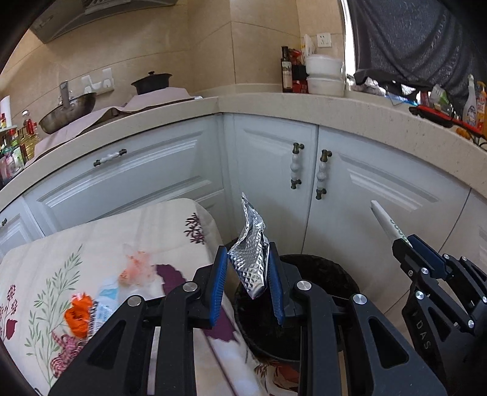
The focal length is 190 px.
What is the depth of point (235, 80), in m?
0.646
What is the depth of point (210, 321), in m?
0.063
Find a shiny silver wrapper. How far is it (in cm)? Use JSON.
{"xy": [249, 255], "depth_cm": 11.5}
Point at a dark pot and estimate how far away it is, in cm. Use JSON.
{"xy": [151, 83], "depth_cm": 60.5}
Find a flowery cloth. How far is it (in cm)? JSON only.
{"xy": [175, 234], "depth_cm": 26.6}
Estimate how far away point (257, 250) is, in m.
0.115
